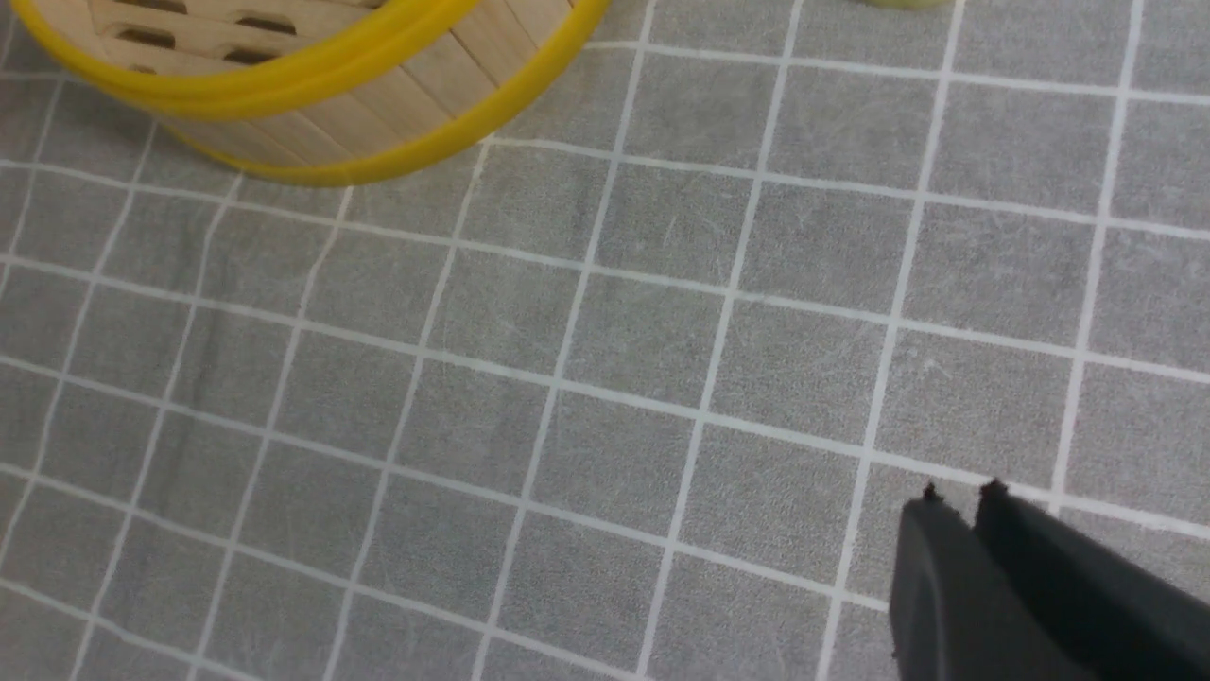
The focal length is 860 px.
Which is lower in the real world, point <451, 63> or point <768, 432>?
Point <768, 432>.

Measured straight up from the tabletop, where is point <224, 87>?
~6.2 centimetres.

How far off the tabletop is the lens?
~25.2 centimetres.

